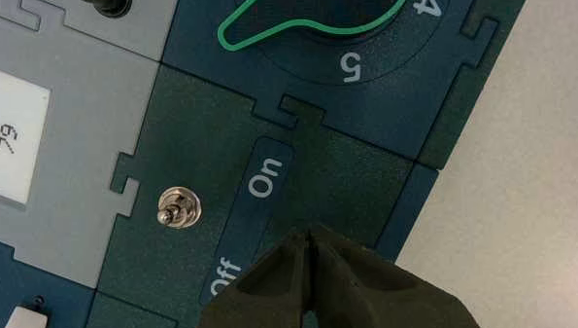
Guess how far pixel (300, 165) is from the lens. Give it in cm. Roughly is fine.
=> Approx. 16 centimeters.
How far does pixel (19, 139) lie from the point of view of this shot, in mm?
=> Approx. 163 millimeters.
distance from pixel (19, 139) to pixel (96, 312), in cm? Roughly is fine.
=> Approx. 8 centimeters.
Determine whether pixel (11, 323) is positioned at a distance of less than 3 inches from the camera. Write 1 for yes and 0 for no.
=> 0
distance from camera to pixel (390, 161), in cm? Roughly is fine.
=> Approx. 16 centimeters.
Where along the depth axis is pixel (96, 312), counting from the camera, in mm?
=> Approx. 179 millimeters.
